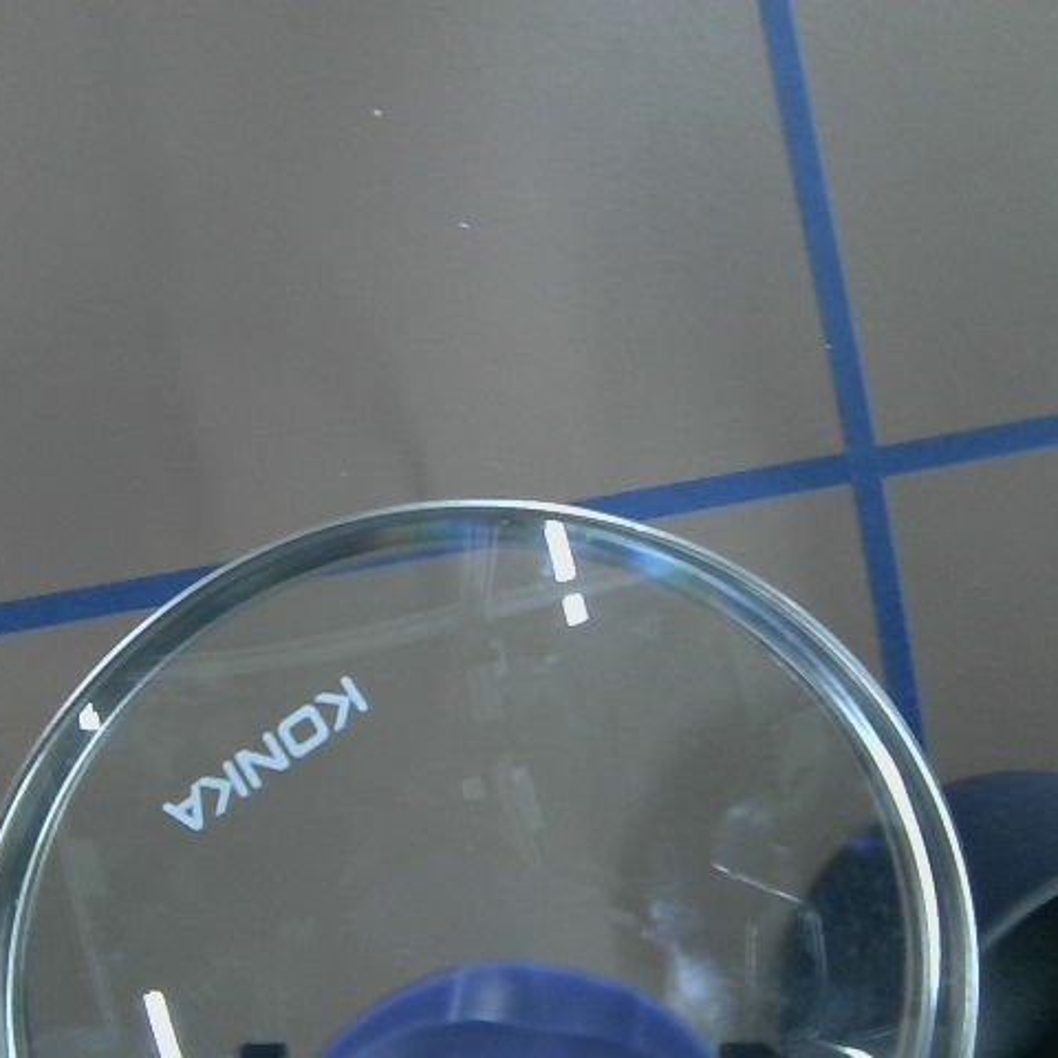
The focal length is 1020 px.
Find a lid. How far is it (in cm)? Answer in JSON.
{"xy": [468, 737], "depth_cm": 24.7}
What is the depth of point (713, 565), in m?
0.203
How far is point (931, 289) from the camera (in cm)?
33.2
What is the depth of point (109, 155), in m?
0.321
